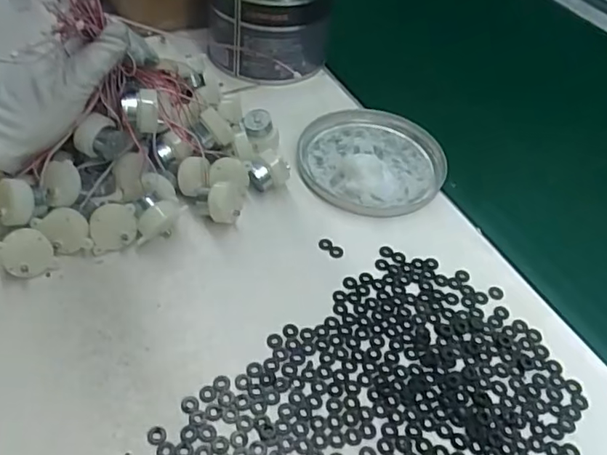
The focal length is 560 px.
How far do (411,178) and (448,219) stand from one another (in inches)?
2.16

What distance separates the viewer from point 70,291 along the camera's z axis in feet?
1.24

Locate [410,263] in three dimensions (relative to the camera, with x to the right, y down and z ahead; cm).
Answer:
(8.1, 2.7, 42.8)

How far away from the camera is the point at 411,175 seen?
495 mm

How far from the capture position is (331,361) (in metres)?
0.36

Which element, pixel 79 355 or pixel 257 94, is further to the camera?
pixel 257 94

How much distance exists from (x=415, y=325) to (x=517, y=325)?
0.240 ft

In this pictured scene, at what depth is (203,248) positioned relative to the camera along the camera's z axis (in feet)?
1.37

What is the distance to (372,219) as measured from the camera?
45.2 cm

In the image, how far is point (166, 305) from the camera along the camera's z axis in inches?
14.89

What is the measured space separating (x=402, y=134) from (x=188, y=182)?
0.701ft

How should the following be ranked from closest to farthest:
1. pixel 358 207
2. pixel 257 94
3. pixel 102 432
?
pixel 102 432 < pixel 358 207 < pixel 257 94

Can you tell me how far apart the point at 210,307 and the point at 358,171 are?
0.572 ft

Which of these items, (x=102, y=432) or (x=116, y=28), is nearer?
(x=102, y=432)

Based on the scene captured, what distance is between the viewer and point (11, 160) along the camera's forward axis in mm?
375

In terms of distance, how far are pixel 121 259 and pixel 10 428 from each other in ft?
0.44

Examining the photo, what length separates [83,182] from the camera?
0.40m

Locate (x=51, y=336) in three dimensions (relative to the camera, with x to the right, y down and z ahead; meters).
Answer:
(-0.163, 0.070, 0.353)

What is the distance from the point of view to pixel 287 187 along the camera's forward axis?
46.3 cm

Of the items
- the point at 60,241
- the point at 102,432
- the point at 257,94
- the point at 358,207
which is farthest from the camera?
the point at 257,94

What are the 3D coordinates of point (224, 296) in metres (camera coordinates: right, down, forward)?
(-0.055, 0.048, 0.389)

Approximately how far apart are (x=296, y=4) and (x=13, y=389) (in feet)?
1.27
